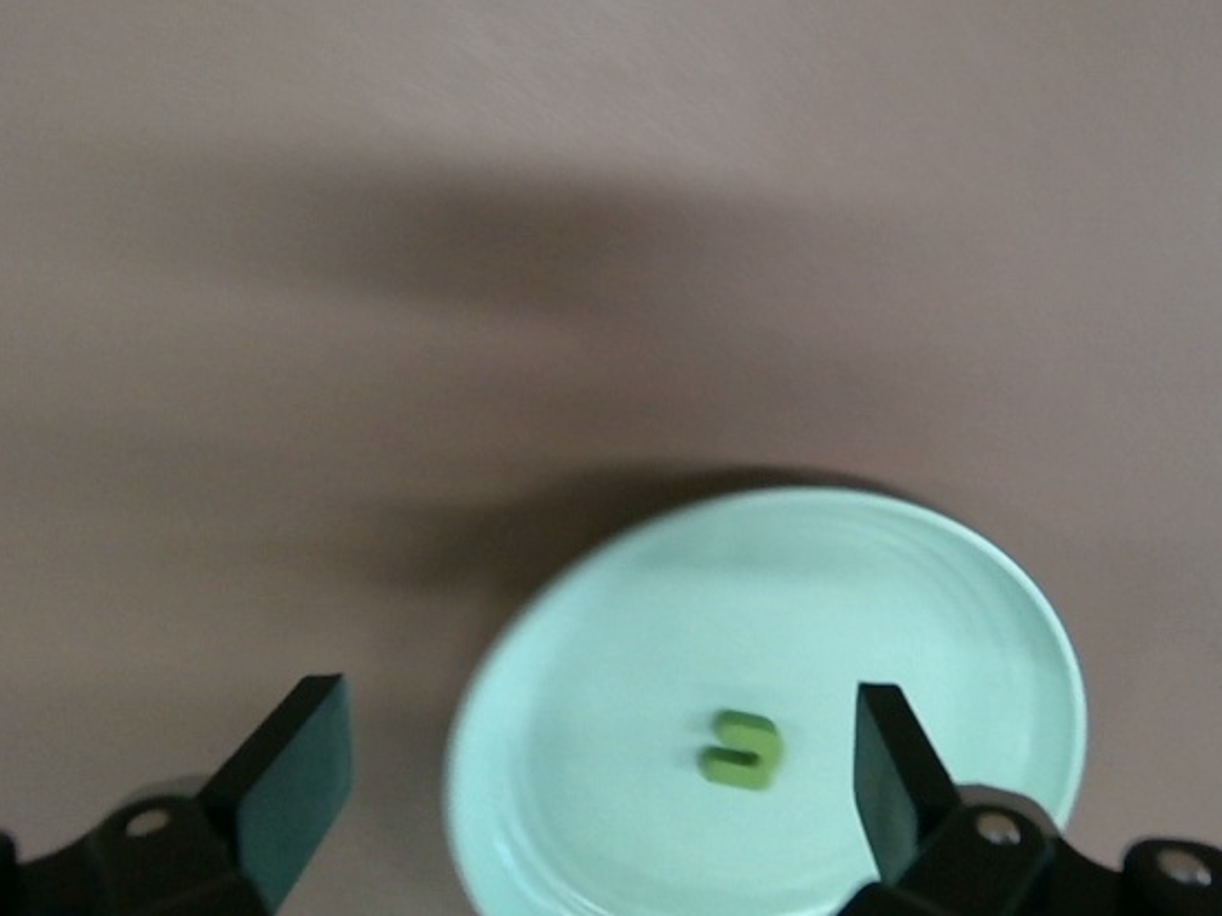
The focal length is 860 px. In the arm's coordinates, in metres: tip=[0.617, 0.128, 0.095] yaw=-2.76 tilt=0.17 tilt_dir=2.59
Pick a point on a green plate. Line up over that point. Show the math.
Green plate: at (757, 604)
Going straight down, the gripper lands at: (594, 509)
Error right in the image ≈ 0.049 m
Error up in the image ≈ -0.033 m
Image right, in the arm's axes = (cos(yaw), sin(yaw)) = (cos(-2.76), sin(-2.76)) = (-0.928, -0.372)
Image up, in the arm's axes = (-sin(yaw), cos(yaw)) = (0.372, -0.928)
Move = error right · image right + error up · image up = 0.049 · (-0.928, -0.372) + (-0.033) · (0.372, -0.928) = (-0.058, 0.012) m
Target = tip + move = (0.617, 0.128) + (-0.058, 0.012) = (0.559, 0.140) m
Length of the move = √((-0.058)² + 0.012²) = 0.059 m
Already lined up (within 0.02 m)? 0.059 ≥ 0.02, so no
